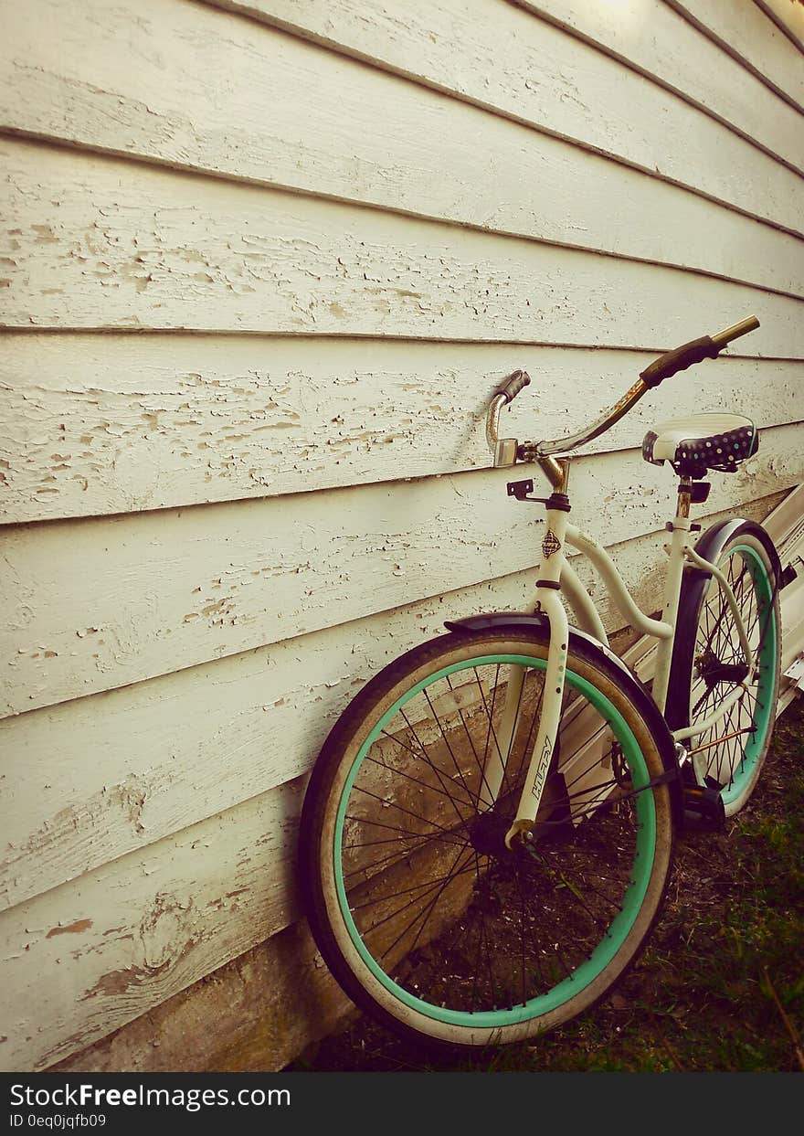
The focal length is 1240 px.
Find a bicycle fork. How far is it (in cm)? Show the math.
Pixel: (552, 683)
Edge pixels: (508, 843), (565, 499)
Apparent size = √((565 - 508)² + (843 - 499)²) = 349 px
Real size ≈ 52.8 cm
Distance from the camera = focal length · real size / apparent size = 1240 · 52.8 / 349 = 187.6 cm
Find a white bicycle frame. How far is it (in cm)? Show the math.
Pixel: (592, 626)
Edge pixels: (506, 841), (681, 493)
Apparent size = √((681 - 506)² + (841 - 493)²) = 390 px
Real size ≈ 61.5 cm
Distance from the camera = focal length · real size / apparent size = 1240 · 61.5 / 390 = 195.5 cm
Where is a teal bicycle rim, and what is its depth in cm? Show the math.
Pixel: (606, 938)
Edge pixels: (480, 1026), (571, 672)
Apparent size = √((571 - 480)² + (1026 - 672)²) = 366 px
Real size ≈ 58.2 cm
Distance from the camera = focal length · real size / apparent size = 1240 · 58.2 / 366 = 197.2 cm
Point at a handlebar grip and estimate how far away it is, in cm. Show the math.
Pixel: (679, 360)
Edge pixels: (640, 378), (723, 345)
Apparent size = √((723 - 640)² + (378 - 345)²) = 89 px
Real size ≈ 13.0 cm
Distance from the camera = focal length · real size / apparent size = 1240 · 13.0 / 89 = 181.1 cm
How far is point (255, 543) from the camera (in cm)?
168.3
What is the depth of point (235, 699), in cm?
169.8
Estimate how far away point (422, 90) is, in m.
1.777
